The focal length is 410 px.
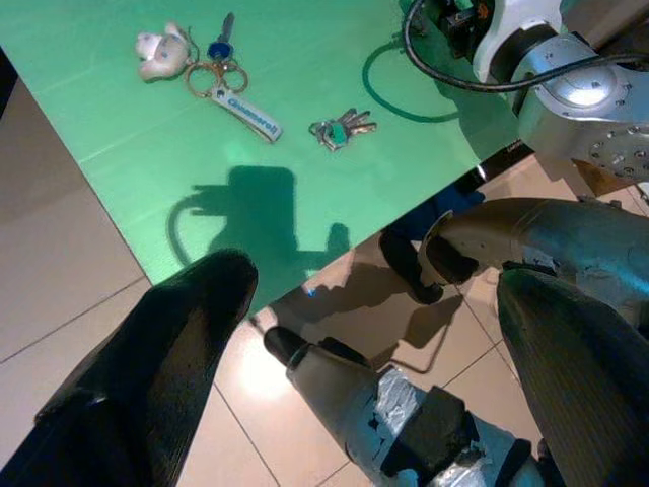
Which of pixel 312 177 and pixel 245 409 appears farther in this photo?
pixel 245 409

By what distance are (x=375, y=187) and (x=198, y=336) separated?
0.279 meters

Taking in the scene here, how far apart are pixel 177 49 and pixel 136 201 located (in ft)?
0.386

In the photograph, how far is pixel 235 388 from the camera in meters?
0.764

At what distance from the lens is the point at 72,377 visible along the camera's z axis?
0.207 feet

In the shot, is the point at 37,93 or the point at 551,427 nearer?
the point at 551,427

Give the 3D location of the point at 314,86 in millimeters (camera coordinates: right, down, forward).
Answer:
(-12, -135, 340)

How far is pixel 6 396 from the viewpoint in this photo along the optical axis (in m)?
0.702

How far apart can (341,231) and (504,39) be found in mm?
178

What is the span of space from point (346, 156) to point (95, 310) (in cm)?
63.3

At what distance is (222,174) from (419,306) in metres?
0.654

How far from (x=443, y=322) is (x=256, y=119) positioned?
2.294ft

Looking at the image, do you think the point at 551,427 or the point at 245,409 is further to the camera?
the point at 245,409

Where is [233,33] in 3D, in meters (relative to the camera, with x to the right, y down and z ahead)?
(-0.078, -0.176, 0.332)

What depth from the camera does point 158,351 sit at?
63 millimetres

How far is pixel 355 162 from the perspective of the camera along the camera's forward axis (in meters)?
0.338

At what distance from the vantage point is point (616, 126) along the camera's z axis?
0.239 metres

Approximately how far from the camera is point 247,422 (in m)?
0.762

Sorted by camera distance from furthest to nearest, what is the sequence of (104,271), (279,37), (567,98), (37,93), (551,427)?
(104,271), (279,37), (37,93), (567,98), (551,427)

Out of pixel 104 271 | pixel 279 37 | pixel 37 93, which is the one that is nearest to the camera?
pixel 37 93

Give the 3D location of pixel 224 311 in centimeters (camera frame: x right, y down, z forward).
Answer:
(-2.2, 1.4, 8.8)

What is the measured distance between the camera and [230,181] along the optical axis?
31.3 cm

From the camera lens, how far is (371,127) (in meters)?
0.343
